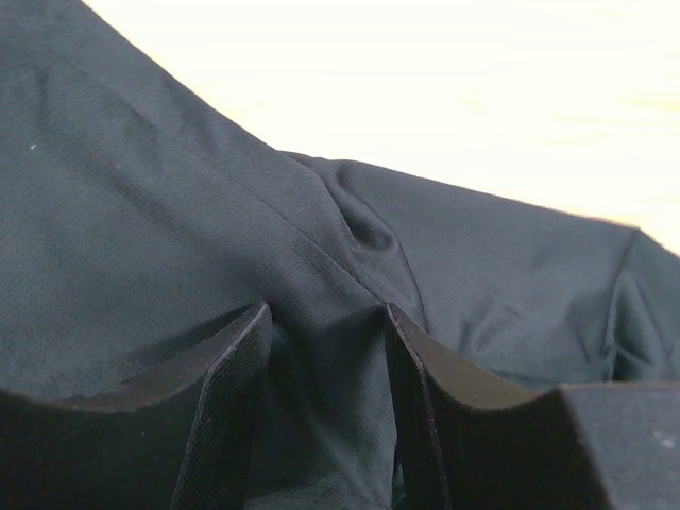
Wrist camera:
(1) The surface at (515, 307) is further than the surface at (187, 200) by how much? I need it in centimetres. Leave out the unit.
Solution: 5.0
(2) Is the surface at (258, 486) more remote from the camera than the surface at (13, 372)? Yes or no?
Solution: Yes
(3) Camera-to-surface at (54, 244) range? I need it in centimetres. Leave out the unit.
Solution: 12.8
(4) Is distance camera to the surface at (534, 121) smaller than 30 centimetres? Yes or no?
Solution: Yes
